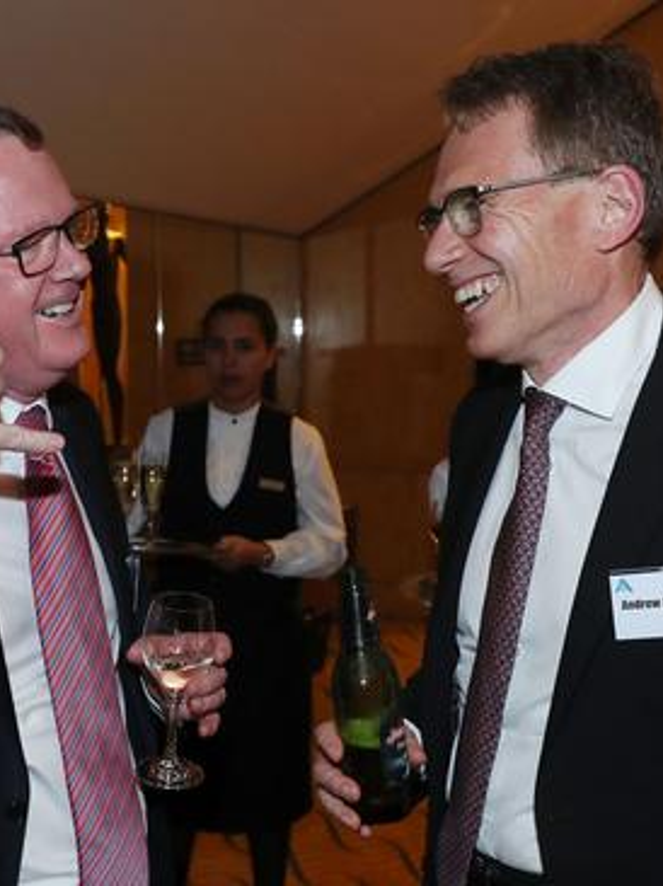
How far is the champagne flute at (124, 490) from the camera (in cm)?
334.4
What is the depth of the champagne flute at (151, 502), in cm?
341.4
